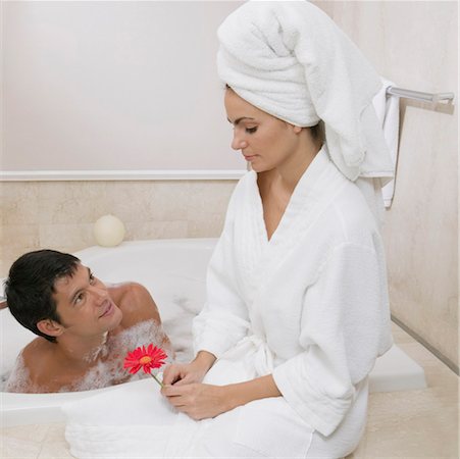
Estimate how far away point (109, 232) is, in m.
2.95
